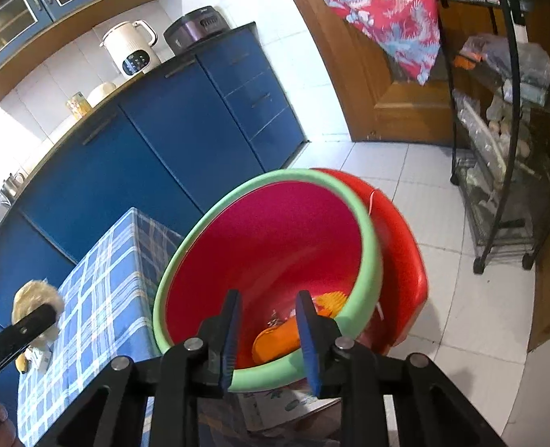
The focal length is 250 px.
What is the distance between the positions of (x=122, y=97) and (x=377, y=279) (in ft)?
2.869

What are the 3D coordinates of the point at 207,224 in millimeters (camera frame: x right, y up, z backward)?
(-92, -2, -327)

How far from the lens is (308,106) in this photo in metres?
1.225

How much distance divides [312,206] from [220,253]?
14.5 centimetres

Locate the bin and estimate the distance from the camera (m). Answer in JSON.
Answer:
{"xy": [371, 257], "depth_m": 0.178}

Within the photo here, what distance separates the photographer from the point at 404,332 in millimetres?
245

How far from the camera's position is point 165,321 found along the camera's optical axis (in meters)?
0.226

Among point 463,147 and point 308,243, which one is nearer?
point 308,243

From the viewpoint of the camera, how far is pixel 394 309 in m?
0.244

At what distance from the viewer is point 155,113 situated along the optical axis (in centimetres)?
73.7

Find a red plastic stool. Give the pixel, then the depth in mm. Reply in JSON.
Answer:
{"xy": [404, 257], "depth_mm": 227}

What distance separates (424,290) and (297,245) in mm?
204

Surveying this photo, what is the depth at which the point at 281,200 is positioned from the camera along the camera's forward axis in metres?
0.321

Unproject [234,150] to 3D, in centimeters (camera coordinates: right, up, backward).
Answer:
(-17.5, 32.1, -104.2)

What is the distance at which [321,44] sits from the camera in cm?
86.2

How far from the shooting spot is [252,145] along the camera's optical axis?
1111 mm

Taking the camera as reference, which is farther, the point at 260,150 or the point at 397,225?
the point at 260,150

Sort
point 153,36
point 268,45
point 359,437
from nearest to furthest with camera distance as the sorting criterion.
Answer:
point 359,437 → point 153,36 → point 268,45

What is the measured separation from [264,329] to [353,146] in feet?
3.582
